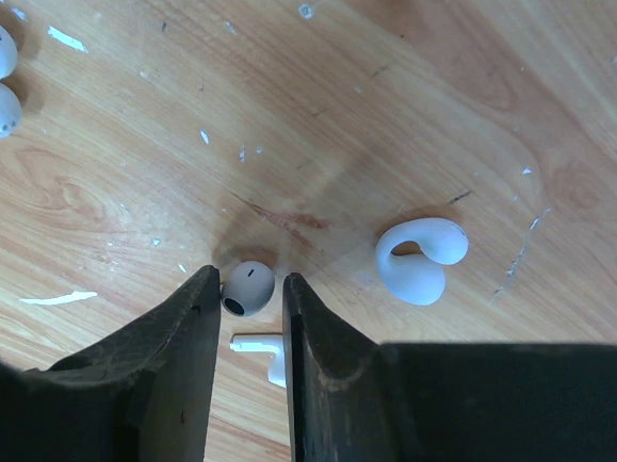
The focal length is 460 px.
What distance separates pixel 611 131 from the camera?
0.369ft

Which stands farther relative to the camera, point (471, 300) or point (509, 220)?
point (471, 300)

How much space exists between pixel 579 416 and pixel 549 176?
10.3 cm

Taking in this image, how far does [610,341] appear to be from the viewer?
0.17m

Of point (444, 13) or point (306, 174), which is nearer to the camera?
point (444, 13)

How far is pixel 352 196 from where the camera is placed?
0.421 feet

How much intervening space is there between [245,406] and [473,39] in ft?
0.63

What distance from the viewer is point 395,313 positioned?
16.7 centimetres

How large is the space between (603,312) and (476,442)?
15.7 centimetres

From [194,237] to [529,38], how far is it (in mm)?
102

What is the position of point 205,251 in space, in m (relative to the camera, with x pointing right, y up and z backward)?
(-0.034, -0.007, -0.147)

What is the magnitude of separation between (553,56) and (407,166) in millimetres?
39

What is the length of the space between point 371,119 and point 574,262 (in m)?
0.08

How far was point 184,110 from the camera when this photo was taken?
11.0 centimetres

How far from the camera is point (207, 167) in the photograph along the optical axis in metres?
0.12

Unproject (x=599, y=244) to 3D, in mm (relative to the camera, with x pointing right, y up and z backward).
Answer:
(83, -4, -139)

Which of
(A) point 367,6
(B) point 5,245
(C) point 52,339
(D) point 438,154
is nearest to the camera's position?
(A) point 367,6

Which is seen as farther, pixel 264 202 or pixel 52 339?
pixel 52 339

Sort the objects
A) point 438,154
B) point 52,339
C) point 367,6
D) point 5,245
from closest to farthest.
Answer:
point 367,6, point 438,154, point 5,245, point 52,339

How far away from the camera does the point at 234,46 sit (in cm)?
9.9

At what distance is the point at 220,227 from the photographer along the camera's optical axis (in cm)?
13.8

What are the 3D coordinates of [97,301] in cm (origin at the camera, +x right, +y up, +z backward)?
(-8.1, -2.7, -16.8)

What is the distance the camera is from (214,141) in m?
0.12
